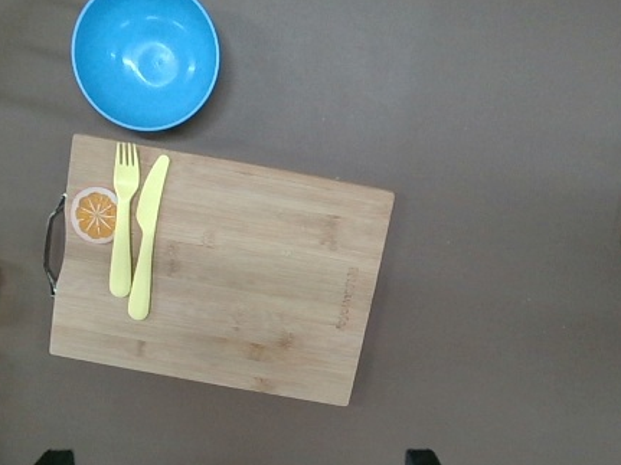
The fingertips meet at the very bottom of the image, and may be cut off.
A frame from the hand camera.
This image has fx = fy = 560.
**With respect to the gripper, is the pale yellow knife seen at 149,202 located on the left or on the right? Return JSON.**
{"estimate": "left"}

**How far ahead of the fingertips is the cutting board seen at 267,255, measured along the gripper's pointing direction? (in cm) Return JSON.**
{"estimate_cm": 42}

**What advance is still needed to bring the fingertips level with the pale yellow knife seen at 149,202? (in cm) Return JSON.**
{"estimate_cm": 41}

